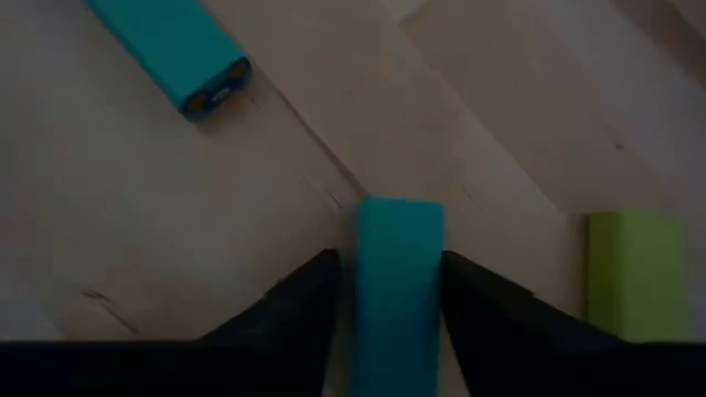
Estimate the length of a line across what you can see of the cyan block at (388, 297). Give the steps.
True span ~ 2.1 cm
Edges: (355, 296), (437, 300)
Span in the image = sqrt((437 - 355)**2 + (300 - 296)**2) = 82 px
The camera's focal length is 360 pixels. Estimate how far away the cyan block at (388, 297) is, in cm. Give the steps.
Distance = focal length * true span / span in the image = 360 * 2.1 / 82 = 9.2 cm
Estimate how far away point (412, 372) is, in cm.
9.1
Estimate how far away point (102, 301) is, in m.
0.097
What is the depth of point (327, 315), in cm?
8.2
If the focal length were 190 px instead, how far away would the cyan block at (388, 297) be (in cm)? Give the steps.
Distance = focal length * true span / span in the image = 190 * 2.1 / 82 = 4.9 cm
